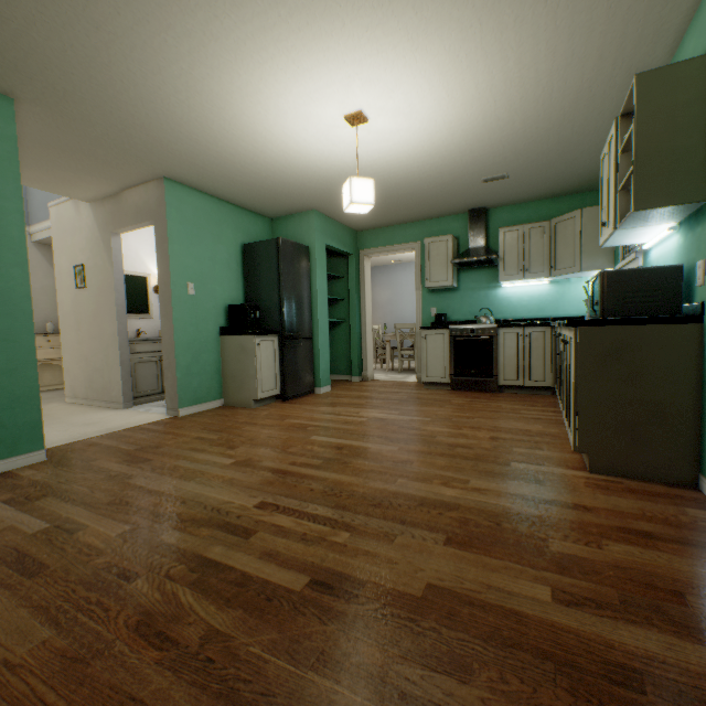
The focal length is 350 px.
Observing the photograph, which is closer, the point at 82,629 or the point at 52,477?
the point at 82,629

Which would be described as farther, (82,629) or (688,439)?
(688,439)

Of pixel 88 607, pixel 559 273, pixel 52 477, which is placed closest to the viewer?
pixel 88 607

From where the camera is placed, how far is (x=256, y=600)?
3.78 ft

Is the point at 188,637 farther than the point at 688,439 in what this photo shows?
No

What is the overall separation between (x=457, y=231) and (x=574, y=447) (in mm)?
3876

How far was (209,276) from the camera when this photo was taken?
4.13 m

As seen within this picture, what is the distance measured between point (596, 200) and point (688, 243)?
2985mm

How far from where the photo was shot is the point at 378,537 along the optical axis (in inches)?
58.2

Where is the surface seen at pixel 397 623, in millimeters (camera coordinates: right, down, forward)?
(132, 802, 1045)

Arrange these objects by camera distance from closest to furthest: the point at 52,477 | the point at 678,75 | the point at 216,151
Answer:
the point at 678,75 → the point at 52,477 → the point at 216,151

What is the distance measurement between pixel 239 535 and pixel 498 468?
4.98 feet

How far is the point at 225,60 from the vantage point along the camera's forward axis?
2109mm

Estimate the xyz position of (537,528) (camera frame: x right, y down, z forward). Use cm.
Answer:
(79, 75, 151)

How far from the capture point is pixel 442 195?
4.39 m

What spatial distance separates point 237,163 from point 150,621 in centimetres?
355

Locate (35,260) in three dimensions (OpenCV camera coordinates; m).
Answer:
(-5.35, -1.55, 5.95)

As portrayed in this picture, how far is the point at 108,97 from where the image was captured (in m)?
2.41

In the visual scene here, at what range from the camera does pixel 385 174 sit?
12.3 feet

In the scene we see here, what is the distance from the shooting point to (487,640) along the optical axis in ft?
3.22

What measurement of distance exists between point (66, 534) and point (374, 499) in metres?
1.41

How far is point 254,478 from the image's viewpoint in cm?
212

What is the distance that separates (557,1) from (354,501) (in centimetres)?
274
